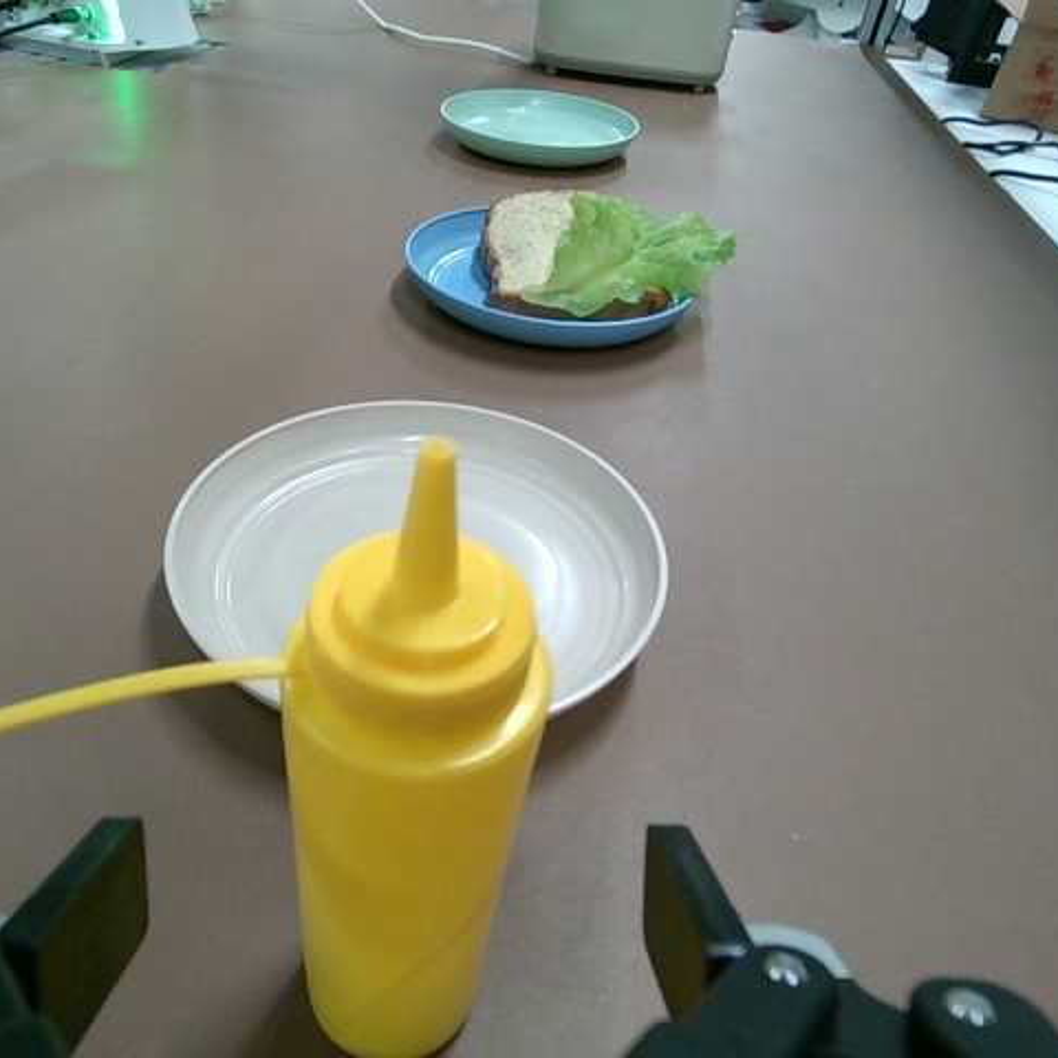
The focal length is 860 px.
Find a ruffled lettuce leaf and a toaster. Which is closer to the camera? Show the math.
Ruffled lettuce leaf: pixel (631, 256), depth ~ 54.7 cm
Toaster: pixel (635, 34), depth ~ 106.0 cm
Comparison: 54.7 < 106.0
Closer: ruffled lettuce leaf
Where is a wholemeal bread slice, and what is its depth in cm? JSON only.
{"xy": [525, 239], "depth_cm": 57.9}
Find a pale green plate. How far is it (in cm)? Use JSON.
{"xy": [541, 124], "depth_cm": 88.0}
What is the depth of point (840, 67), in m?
1.297
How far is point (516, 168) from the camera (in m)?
0.788
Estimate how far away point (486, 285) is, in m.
0.570
